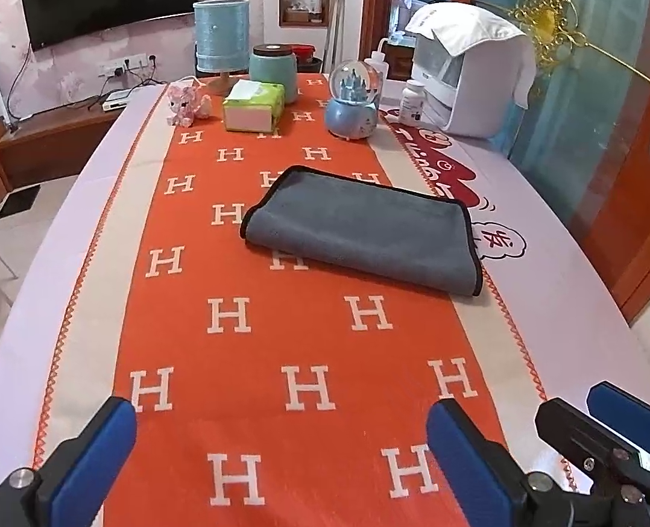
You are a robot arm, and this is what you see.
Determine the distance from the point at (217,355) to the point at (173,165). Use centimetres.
about 38.9 centimeters

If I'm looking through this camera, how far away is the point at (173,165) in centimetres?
about 58.6 centimeters

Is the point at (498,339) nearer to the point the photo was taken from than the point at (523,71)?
yes

